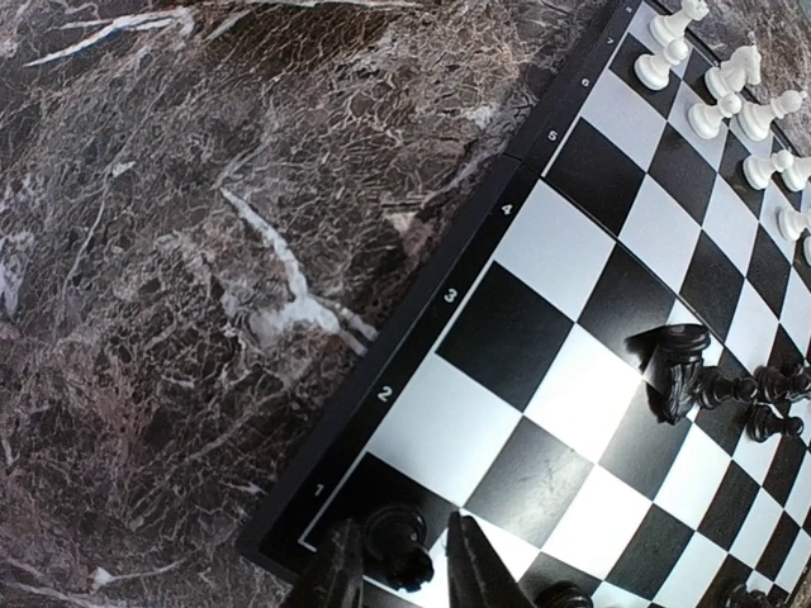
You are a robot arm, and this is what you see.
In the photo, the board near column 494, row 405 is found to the right of the gripper.
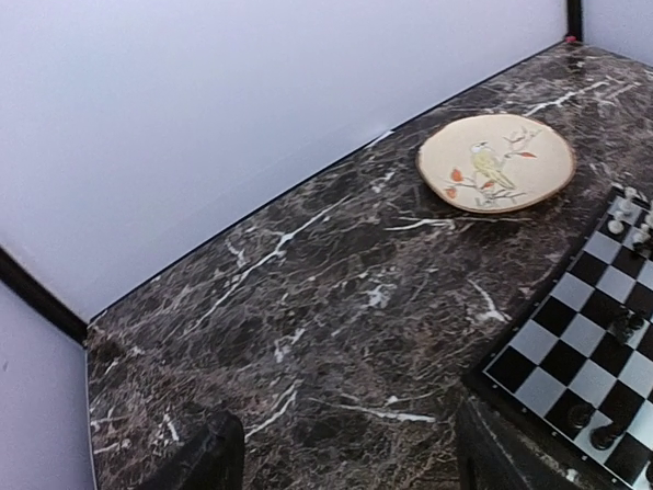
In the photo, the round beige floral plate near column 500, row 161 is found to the right of the gripper.
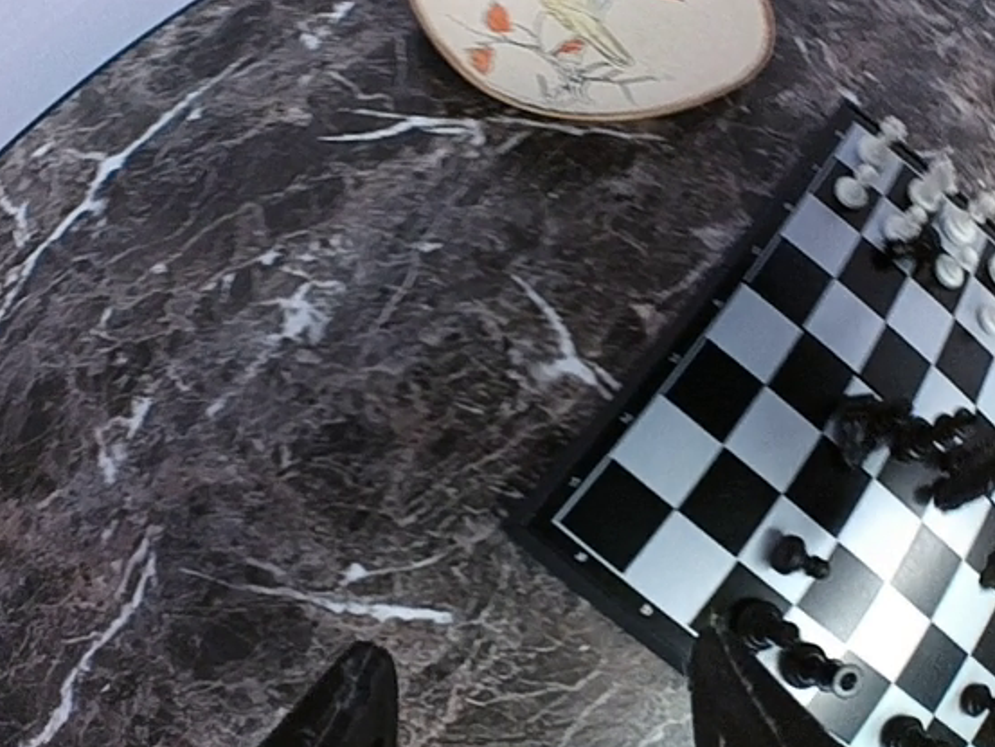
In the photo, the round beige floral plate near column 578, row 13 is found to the right of the gripper.
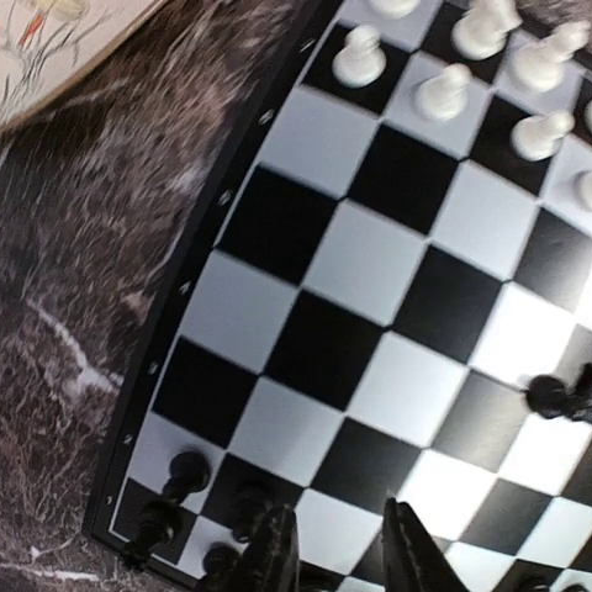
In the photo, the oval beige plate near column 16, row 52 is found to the left of the gripper.
